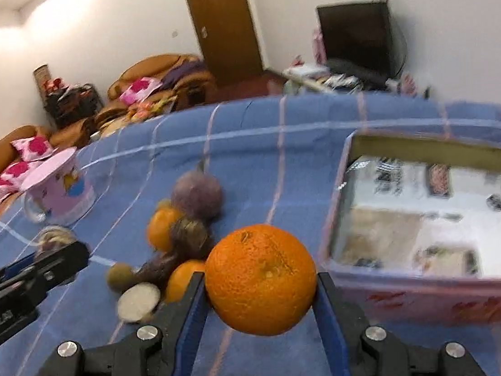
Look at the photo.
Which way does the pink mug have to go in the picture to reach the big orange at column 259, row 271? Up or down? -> Down
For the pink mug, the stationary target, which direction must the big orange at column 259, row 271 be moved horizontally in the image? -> Left
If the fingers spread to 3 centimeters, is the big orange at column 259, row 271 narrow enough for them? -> Nope
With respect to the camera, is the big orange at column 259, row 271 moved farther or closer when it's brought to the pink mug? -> Farther
